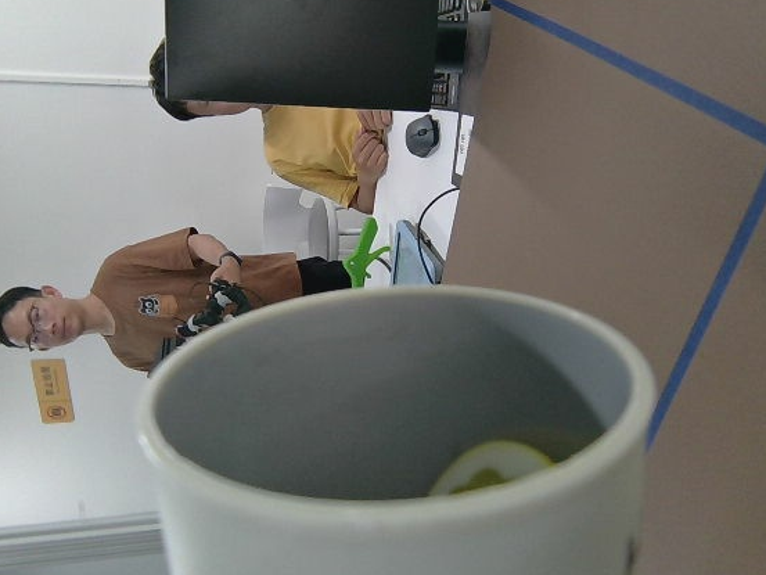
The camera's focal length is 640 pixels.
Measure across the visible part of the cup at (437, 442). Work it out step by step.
Real span ≈ 8.1 cm
Opposite edges: (141, 442), (643, 442)
Span in pixels = 643 − 141 = 502 px
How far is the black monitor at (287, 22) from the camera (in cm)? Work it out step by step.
Real span ≈ 31.3 cm
Opposite edges: (166, 22), (437, 22)
Span in pixels = 437 − 166 = 271 px
Distance = focal length × real span / span in pixels = 640 × 31.3 / 271 = 73.9 cm
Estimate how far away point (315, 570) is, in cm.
8.2
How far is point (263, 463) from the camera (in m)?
0.141
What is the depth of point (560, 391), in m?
0.143
